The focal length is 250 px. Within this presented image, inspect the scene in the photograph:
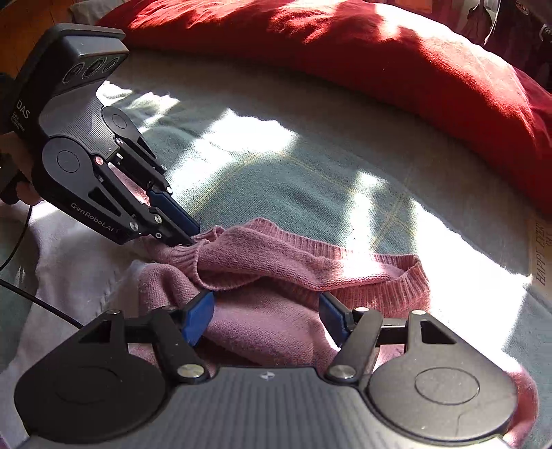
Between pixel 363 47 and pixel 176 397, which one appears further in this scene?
pixel 363 47

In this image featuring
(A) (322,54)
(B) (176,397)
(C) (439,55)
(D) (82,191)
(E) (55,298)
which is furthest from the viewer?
(A) (322,54)

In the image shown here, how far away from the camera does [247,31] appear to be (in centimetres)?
36.7

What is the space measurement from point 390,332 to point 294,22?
0.475m

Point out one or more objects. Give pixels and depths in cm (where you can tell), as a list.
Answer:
- thin black cable [45, 304]
- white cloth [76, 262]: 20.1 cm

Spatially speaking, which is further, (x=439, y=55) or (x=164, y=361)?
(x=439, y=55)

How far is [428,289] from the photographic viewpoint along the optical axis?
17.2cm

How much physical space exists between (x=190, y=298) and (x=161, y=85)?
0.470 meters

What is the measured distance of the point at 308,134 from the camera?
11.79 inches

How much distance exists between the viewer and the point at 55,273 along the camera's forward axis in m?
0.194

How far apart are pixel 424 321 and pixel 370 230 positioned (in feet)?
0.503

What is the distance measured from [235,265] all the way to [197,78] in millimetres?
436

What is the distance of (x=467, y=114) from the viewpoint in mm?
244

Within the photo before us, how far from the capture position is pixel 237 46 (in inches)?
15.58

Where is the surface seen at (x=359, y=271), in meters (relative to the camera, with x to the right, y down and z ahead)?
(0.065, 0.024, 0.171)

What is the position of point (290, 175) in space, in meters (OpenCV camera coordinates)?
(0.025, -0.065, 0.262)

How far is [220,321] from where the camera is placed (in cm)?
14.0

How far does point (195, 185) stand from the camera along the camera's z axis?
26.1 cm
